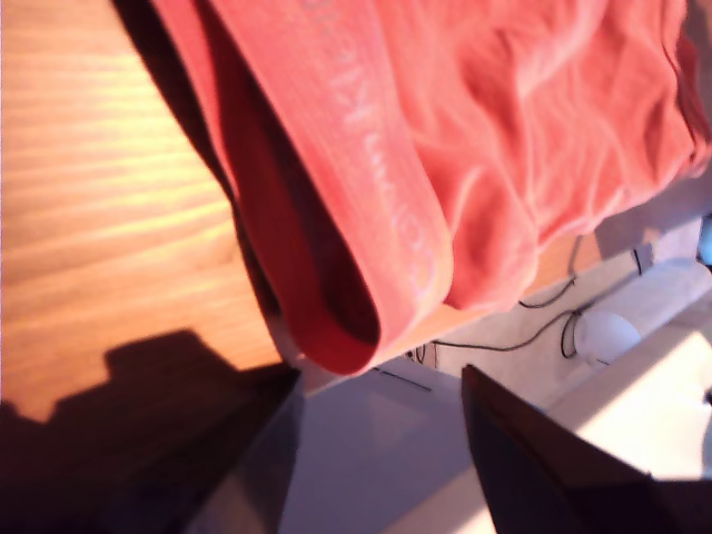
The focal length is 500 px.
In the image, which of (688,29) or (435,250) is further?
(688,29)

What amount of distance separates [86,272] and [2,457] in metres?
0.036

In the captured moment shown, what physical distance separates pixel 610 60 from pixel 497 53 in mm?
70

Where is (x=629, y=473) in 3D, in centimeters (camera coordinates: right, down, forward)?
(4.1, 3.1, 8.0)

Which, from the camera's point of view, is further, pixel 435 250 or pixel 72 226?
pixel 435 250

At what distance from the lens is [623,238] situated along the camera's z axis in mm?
237

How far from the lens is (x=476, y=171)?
0.140 meters

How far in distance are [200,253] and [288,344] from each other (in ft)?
0.107

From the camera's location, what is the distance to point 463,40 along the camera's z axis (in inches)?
5.44

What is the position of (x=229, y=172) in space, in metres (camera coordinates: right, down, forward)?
(-0.028, -0.021, 0.101)

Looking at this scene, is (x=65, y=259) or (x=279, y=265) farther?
(x=279, y=265)

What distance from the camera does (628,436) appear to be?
288 mm

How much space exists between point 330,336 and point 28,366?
5.7cm

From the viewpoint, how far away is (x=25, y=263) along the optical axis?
0.278 feet

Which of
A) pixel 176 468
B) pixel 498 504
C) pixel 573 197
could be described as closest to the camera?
pixel 176 468

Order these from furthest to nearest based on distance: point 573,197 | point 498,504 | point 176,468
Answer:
1. point 573,197
2. point 498,504
3. point 176,468

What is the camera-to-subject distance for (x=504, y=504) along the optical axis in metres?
0.102

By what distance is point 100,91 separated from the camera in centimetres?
8.6

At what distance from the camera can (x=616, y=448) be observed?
0.919ft

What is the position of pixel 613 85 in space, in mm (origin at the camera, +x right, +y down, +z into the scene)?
(93, -73, 193)

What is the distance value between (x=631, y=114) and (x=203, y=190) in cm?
17.8

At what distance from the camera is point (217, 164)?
10.2 centimetres

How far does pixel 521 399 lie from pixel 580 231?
113 millimetres
